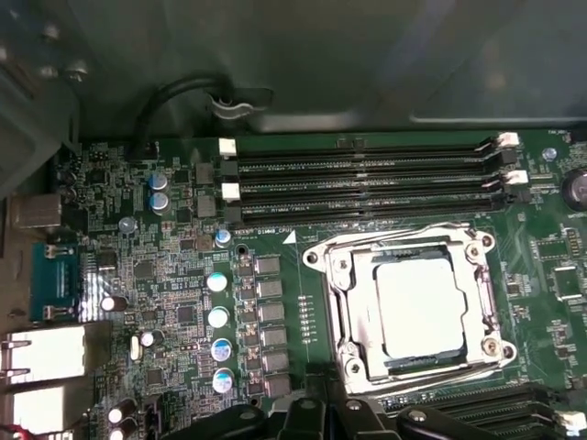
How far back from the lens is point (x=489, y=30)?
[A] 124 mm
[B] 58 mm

[A]

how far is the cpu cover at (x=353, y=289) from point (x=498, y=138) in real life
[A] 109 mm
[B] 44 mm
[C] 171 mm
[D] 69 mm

[A]

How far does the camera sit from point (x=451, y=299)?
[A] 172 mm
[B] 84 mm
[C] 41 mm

[A]

